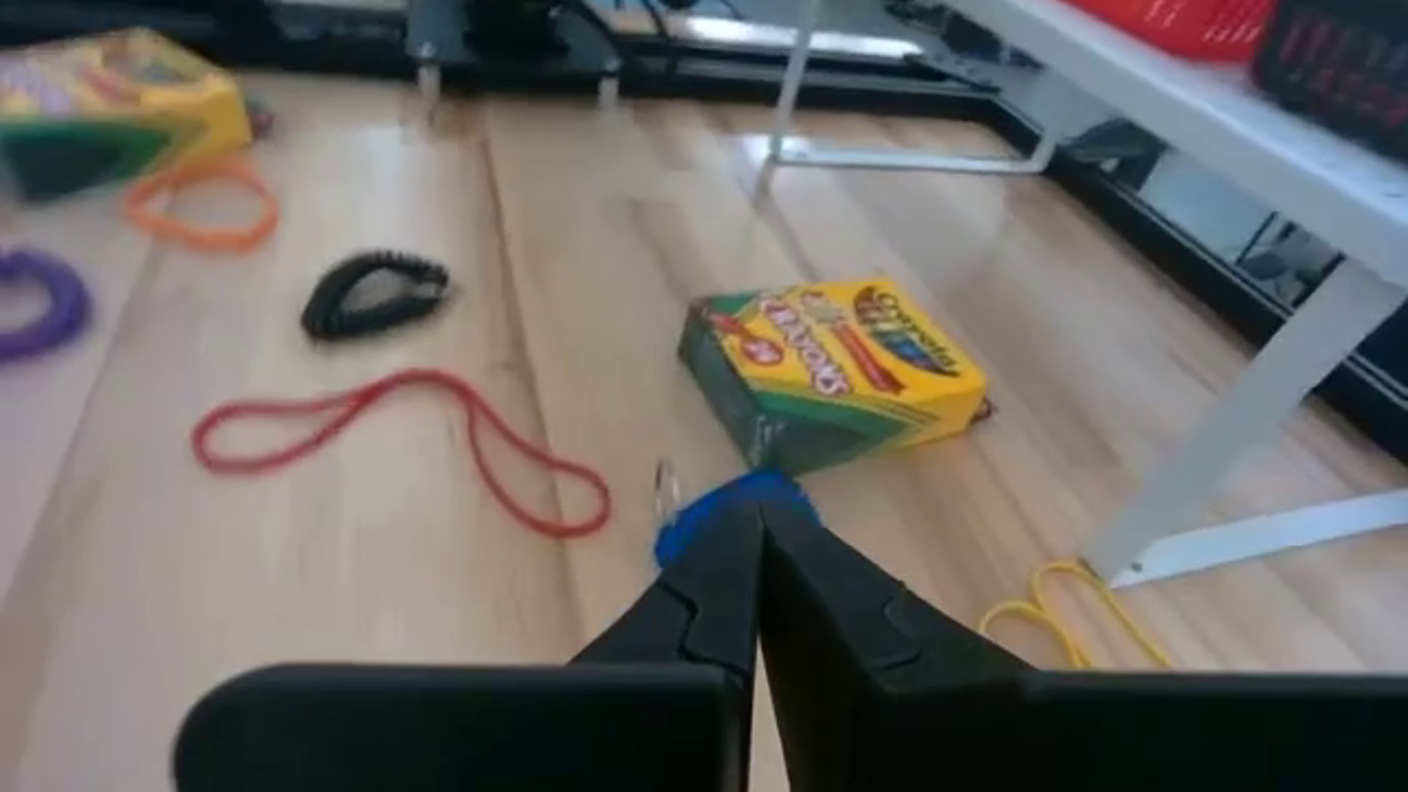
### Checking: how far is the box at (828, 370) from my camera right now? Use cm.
25.6 centimetres.

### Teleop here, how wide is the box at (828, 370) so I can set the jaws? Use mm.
103 millimetres.

